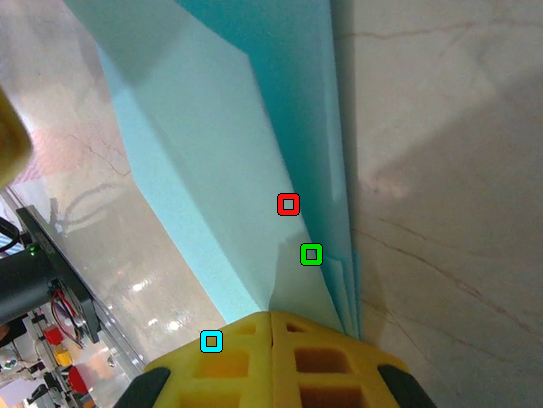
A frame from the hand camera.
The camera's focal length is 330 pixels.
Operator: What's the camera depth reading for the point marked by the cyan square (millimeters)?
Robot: 74 millimetres
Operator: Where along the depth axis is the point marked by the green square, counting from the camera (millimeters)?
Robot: 72 millimetres
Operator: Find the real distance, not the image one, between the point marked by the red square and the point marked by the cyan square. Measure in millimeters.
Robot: 35 millimetres
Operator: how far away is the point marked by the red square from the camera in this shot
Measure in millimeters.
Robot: 71 millimetres
